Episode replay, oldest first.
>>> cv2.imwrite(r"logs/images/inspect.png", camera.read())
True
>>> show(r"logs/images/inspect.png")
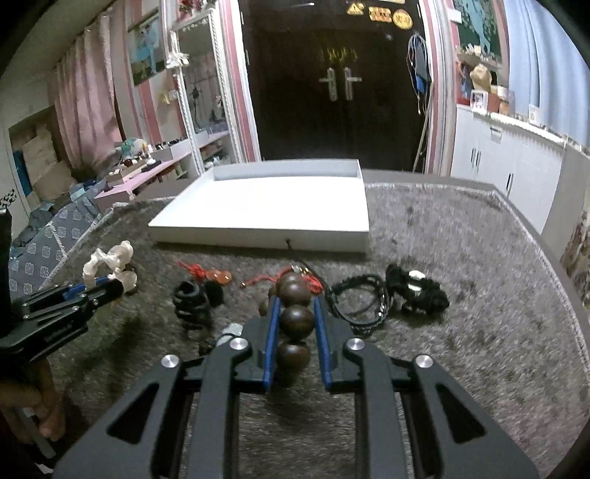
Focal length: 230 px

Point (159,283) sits 256 mm from the camera.
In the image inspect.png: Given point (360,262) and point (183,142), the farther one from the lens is point (183,142).
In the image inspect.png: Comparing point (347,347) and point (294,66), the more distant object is point (294,66).
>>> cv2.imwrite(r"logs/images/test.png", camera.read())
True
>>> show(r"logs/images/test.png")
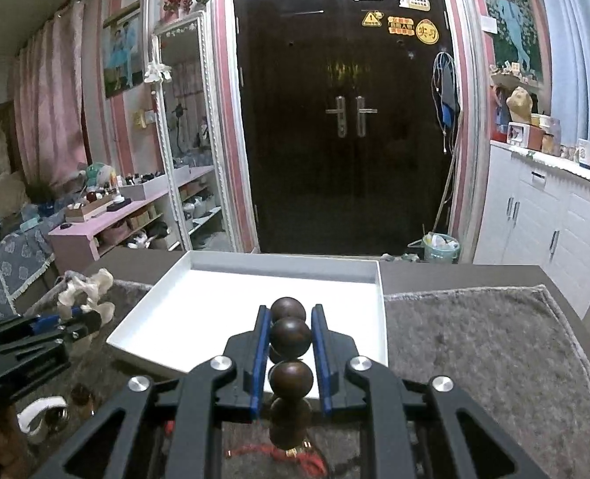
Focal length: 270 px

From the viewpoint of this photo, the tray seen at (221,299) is 396 mm away.
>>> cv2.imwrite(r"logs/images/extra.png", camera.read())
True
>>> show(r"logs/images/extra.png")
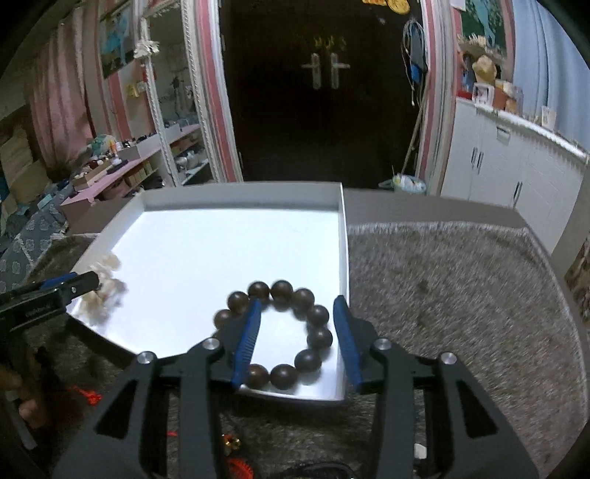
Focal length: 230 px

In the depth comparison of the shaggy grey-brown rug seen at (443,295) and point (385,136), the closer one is the shaggy grey-brown rug seen at (443,295).
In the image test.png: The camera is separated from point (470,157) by 1367 mm.
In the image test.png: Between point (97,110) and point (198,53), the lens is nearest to point (198,53).
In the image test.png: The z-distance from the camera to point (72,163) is 1761 mm.
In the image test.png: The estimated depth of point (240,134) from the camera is 1707 mm.
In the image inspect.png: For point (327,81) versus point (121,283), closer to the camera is point (121,283).
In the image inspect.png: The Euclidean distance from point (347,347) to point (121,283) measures 201 mm.
